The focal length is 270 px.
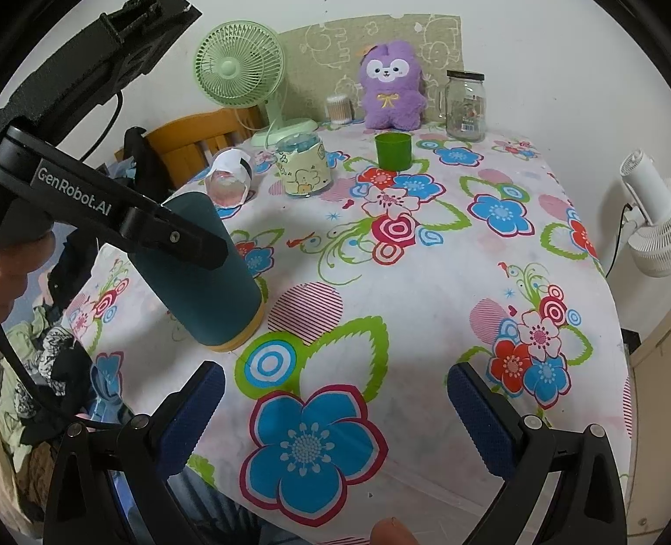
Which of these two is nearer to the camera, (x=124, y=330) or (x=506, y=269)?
(x=506, y=269)

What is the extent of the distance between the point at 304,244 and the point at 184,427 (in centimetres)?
21.3

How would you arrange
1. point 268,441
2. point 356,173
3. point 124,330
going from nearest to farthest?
point 268,441 < point 124,330 < point 356,173

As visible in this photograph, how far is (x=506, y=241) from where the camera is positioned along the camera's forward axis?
22.2 cm

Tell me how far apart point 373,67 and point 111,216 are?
583 millimetres

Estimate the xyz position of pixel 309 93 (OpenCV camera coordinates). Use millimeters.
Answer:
(-68, -477, 597)

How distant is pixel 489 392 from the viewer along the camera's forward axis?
7.7 centimetres

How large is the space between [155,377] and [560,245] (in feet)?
1.330

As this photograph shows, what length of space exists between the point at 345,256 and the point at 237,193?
203 mm

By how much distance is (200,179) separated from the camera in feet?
1.648

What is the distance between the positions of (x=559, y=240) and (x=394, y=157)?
0.237 metres

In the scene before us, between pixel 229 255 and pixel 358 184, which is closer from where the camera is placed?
pixel 229 255

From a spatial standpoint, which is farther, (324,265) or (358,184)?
(358,184)

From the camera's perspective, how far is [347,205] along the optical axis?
30.3 centimetres

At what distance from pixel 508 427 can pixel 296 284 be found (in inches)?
7.56

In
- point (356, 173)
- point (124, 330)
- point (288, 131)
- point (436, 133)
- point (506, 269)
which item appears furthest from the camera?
point (288, 131)

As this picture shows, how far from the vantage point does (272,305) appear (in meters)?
0.215

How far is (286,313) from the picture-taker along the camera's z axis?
207 mm

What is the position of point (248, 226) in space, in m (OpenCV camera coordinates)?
(-0.105, -0.057, 0.311)

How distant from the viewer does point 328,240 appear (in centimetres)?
26.2

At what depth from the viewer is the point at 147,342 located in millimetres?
206

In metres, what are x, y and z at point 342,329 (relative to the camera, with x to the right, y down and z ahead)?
(0.005, 0.040, 0.188)

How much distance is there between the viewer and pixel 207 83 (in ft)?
1.443
